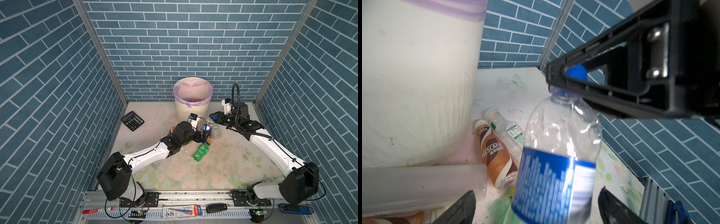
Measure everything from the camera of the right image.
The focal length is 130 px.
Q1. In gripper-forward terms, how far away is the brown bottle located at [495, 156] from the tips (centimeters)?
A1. 14.1 centimeters

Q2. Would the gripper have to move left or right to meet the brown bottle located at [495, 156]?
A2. left

